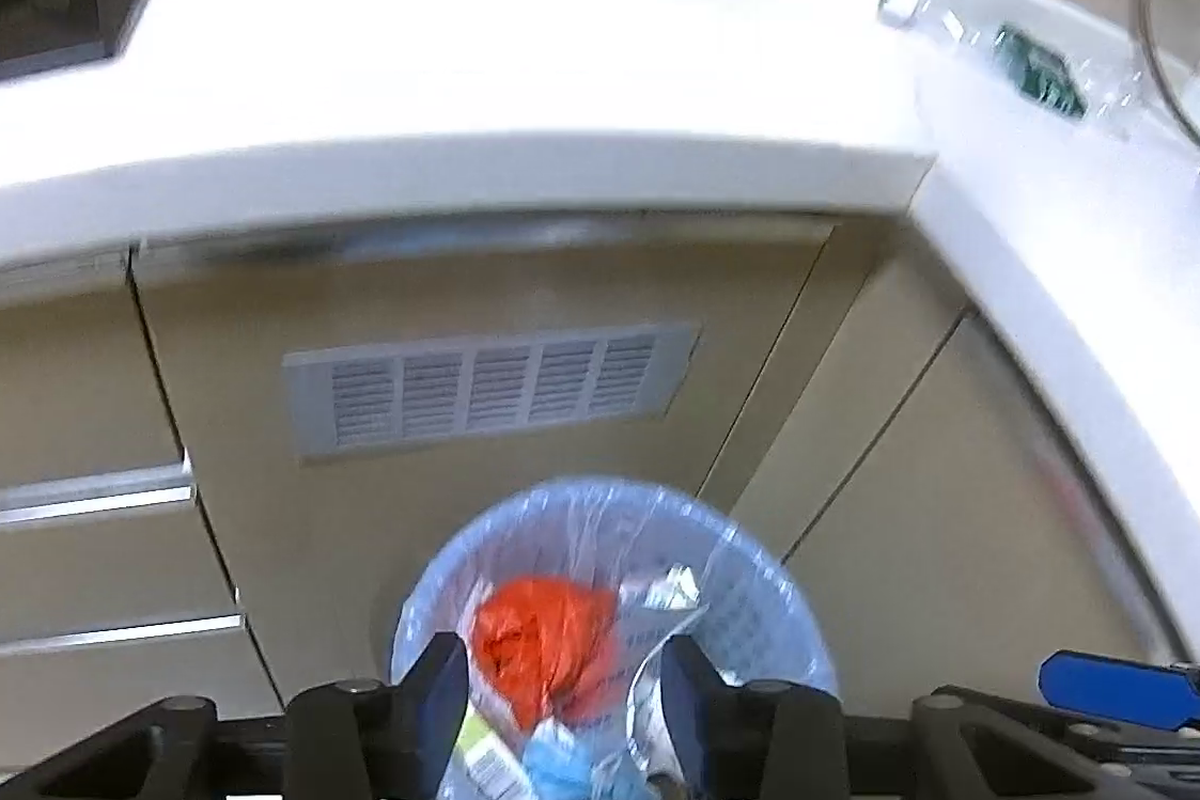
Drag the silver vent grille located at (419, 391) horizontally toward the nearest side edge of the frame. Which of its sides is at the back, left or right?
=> right
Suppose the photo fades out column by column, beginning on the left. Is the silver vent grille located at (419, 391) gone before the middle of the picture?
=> yes
